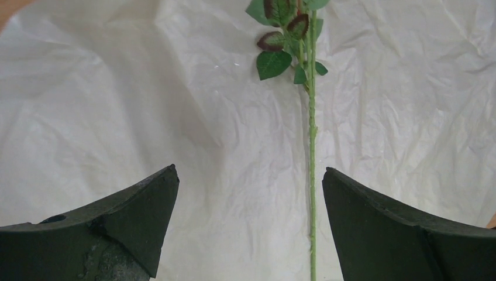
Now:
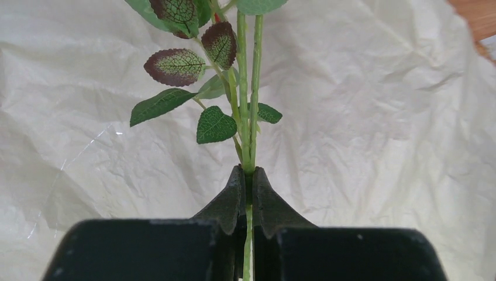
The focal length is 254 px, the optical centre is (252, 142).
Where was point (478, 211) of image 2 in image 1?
[483, 179]
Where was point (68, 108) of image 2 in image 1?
[203, 33]
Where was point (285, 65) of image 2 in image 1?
[369, 33]
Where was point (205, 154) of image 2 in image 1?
[297, 96]
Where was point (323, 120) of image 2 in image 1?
[388, 85]
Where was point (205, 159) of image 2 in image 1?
[297, 100]
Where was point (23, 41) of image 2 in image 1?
out of view
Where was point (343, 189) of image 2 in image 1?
[392, 145]
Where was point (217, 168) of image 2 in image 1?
[304, 110]
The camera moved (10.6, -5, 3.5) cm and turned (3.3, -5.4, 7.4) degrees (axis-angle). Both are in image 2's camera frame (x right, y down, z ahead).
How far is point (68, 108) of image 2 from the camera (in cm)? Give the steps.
Same point in image 1: (203, 33)
Lens distortion: small
Without the rotation = (203, 33) rotated by (-3.3, 5.4, -7.4) degrees = (216, 57)
Parallax in x = 216 − 68 = 148 px
Pixels from centre = 216 − 252 = -36 px
Depth = (focal length × move right − pixels from centre × move ahead) / parallax = (254 × 10.6 − (-36) × 3.5) / 148 = (2692.4 − (-126)) / 148 = 2818.4 / 148 = 19.0 cm
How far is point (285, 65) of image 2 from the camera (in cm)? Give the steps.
Same point in image 1: (369, 33)
Lens distortion: small
Without the rotation = (369, 33) rotated by (-3.3, 5.4, -7.4) degrees = (381, 29)
Parallax in x = 381 − 285 = 96 px
Pixels from centre = 381 − 252 = 129 px
Depth = (focal length × move right − pixels from centre × move ahead) / parallax = (254 × 10.6 − 129 × 3.5) / 96 = (2692.4 − 451.5) / 96 = 2240.9 / 96 = 23.3 cm
